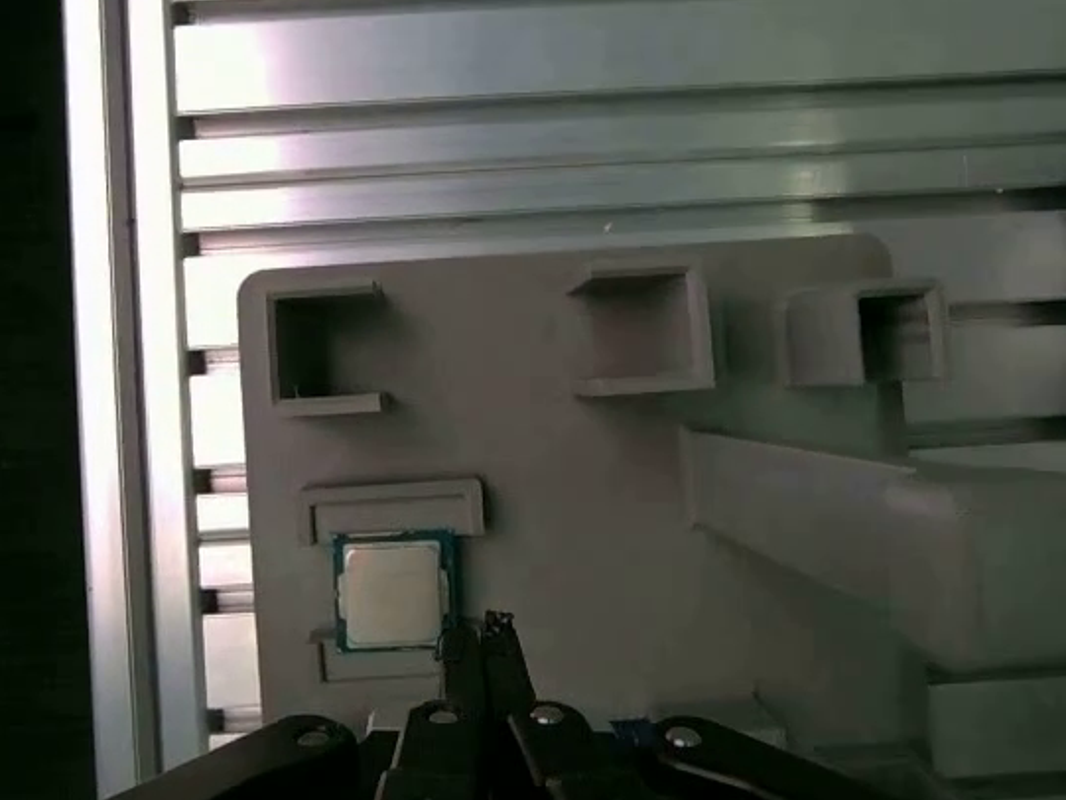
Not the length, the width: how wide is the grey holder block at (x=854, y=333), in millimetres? 29
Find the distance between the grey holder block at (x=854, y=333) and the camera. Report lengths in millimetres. 218
